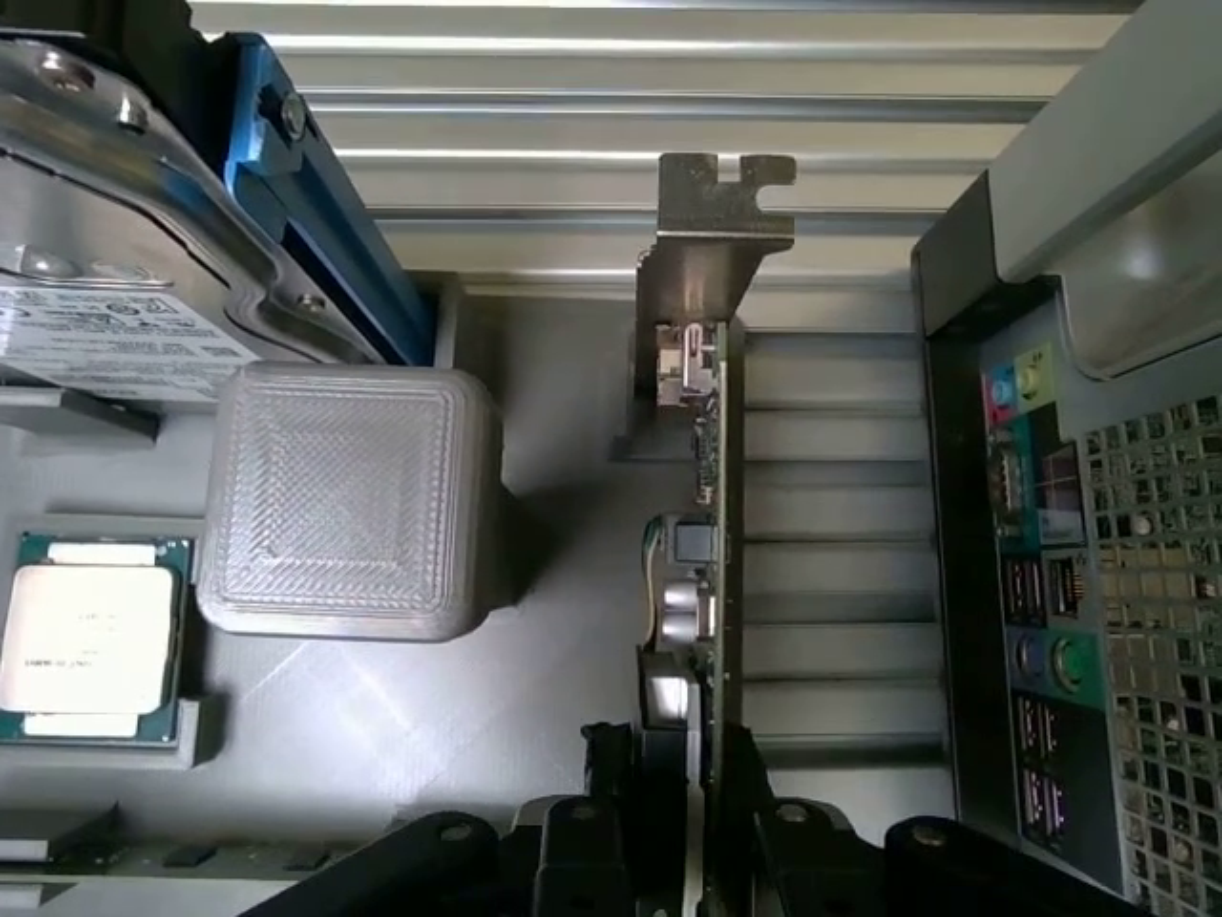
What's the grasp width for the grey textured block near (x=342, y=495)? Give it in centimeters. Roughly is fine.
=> 3 centimeters
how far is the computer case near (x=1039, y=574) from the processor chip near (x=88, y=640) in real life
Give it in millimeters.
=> 244 millimeters
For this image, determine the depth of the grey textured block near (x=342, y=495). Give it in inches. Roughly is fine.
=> 3 inches
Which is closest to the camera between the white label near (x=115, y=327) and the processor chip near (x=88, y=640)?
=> the white label
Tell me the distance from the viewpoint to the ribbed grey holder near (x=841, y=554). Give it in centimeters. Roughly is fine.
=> 22 centimeters
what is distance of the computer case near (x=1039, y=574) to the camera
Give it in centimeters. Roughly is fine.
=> 18 centimeters
